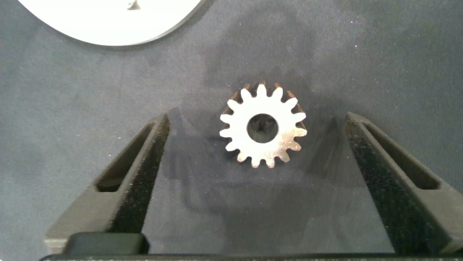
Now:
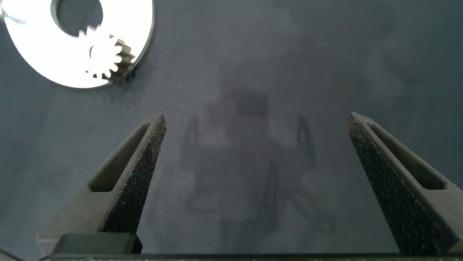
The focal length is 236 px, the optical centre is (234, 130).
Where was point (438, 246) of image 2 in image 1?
on the gripper
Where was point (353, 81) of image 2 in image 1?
out of view
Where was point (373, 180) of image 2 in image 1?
on the gripper
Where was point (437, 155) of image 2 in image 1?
out of view
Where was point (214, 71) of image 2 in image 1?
[305, 81]
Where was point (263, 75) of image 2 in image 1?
[386, 113]
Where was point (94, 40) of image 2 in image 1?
out of view
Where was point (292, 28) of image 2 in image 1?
out of view
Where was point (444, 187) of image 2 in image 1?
on the gripper
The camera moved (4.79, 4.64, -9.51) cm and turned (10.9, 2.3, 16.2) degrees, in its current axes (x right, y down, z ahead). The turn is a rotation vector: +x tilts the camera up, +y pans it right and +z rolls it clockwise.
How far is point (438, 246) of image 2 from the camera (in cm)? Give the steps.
Same point in image 1: it moves with the camera, so can't triangulate
Depth ≈ 6.7 cm
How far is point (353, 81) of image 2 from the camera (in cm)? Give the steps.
Same point in image 1: out of view, so can't triangulate
Depth ≈ 22.5 cm
